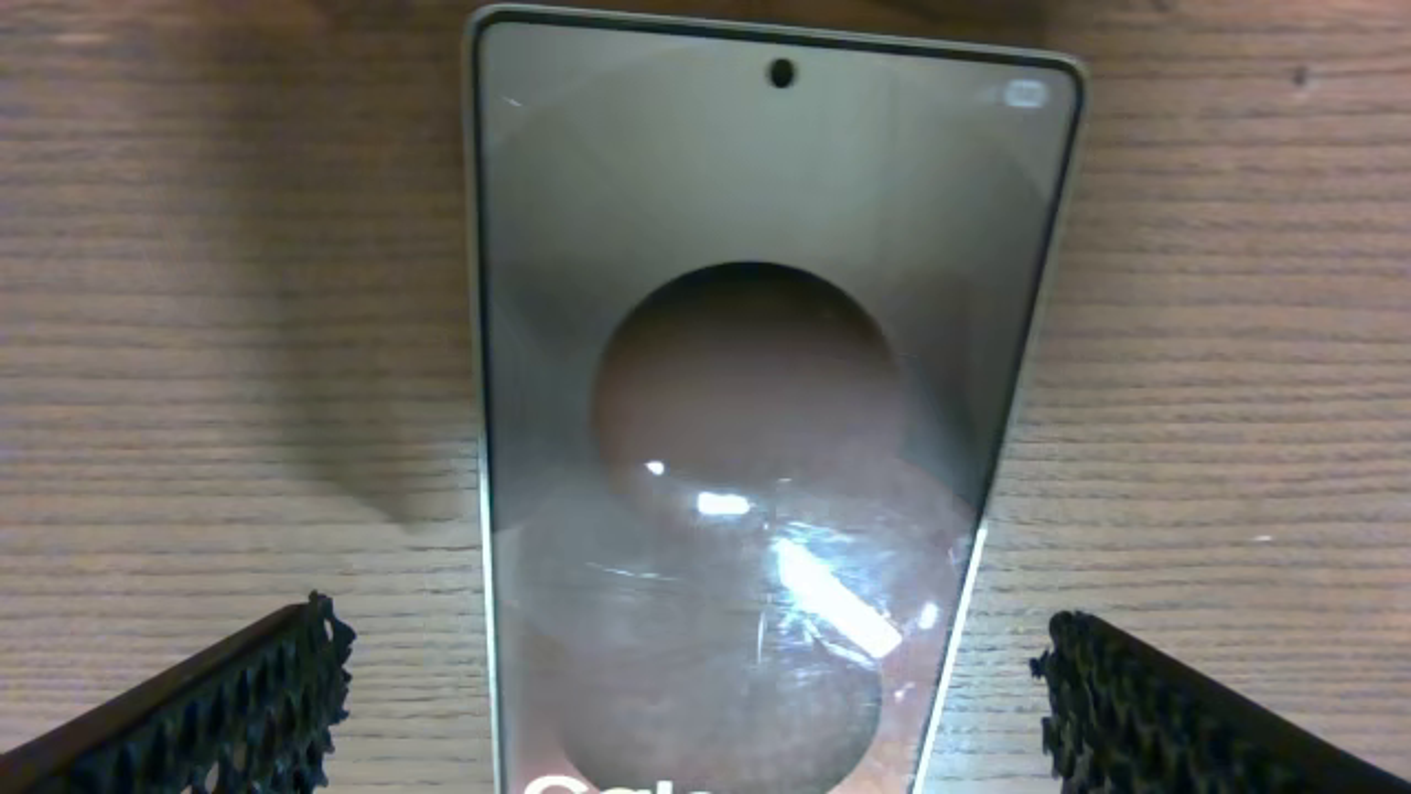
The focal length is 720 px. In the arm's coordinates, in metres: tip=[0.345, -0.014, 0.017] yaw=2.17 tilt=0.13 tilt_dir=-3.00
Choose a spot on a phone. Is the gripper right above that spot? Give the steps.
Phone: pixel (766, 195)
Going straight down, the gripper lands at: (698, 568)
Offset right in the image ≈ 0.009 m
Offset up in the image ≈ 0.058 m
Image right, in the arm's axes = (cos(yaw), sin(yaw)) = (cos(2.17), sin(2.17)) = (-0.564, 0.826)
Image up, in the arm's axes = (-sin(yaw), cos(yaw)) = (-0.826, -0.564)
Move = offset right × image right + offset up × image up = 0.009 × (-0.564, 0.826) + 0.058 × (-0.826, -0.564) = (-0.053, -0.025) m
New position = tip + move = (0.345, -0.014) + (-0.053, -0.025) = (0.292, -0.039) m
Distance to move = √((-0.053)² + (-0.025)²) = 0.059 m
Lined up (within 0.02 m)? 0.059 ≥ 0.02, so no
